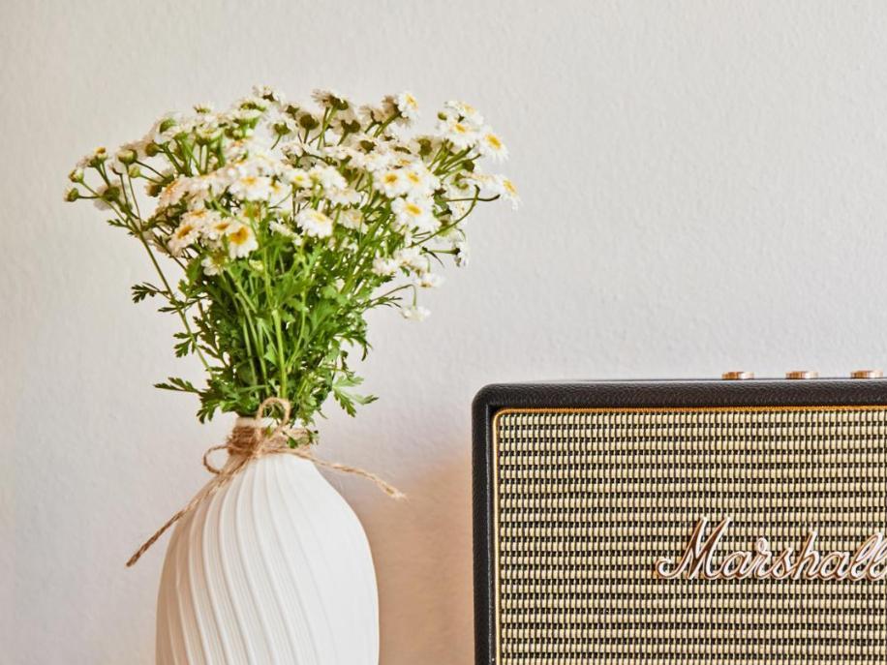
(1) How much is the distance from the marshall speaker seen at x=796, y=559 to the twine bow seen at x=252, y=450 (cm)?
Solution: approx. 23.8 centimetres
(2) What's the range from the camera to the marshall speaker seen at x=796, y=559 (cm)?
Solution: approx. 78.4 centimetres
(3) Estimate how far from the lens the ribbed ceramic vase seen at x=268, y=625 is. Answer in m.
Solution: approx. 0.766 metres
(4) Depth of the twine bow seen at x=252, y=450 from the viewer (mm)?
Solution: approx. 792 millimetres
